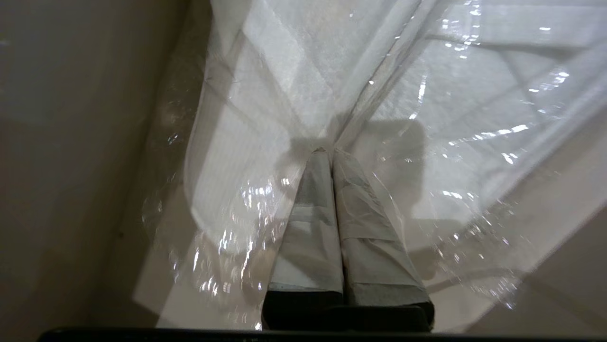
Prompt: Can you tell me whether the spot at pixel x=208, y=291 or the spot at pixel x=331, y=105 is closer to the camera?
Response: The spot at pixel x=331, y=105

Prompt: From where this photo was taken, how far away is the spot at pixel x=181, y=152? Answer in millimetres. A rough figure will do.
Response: About 256 mm

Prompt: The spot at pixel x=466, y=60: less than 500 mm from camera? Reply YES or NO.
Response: YES

